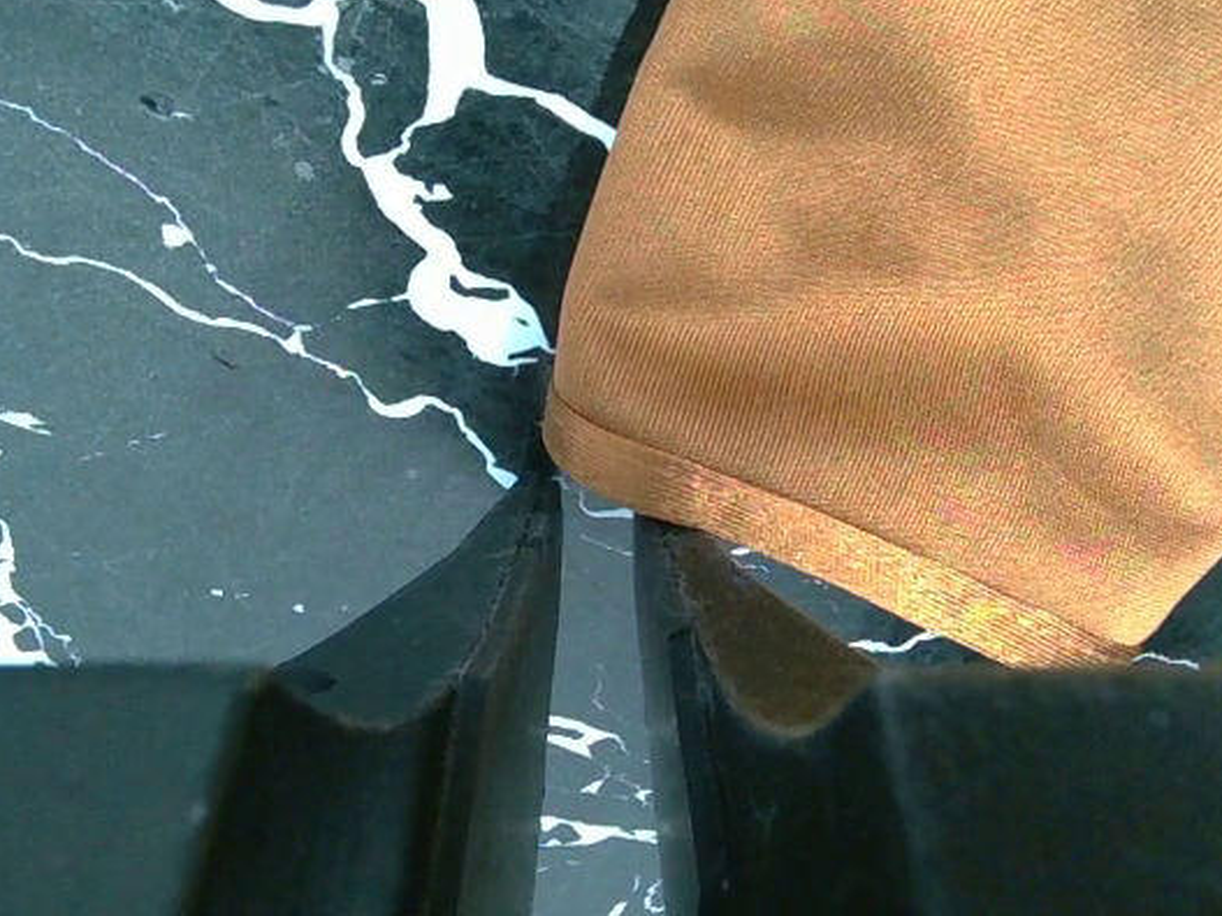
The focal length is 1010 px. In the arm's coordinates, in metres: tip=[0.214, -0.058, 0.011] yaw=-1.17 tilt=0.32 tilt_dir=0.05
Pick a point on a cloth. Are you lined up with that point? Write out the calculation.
Cloth: pixel (1100, 82)
Spot straight below the gripper: (591, 485)
Error right in the image: about 0.054 m
Error up in the image: about 0.064 m
Image right, in the arm's axes = (cos(yaw), sin(yaw)) = (cos(-1.17), sin(-1.17)) = (0.390, -0.921)
Image up, in the arm's axes = (-sin(yaw), cos(yaw)) = (0.921, 0.390)
Move = error right * image right + error up * image up = 0.054 * (0.390, -0.921) + 0.064 * (0.921, 0.390) = (0.080, -0.025) m
Target = tip + move = (0.214, -0.058) + (0.080, -0.025) = (0.294, -0.083) m
Length of the move = sqrt(0.080^2 + (-0.025)^2) = 0.084 m
Lined up (within 0.02 m)? 0.084 >= 0.02, so no
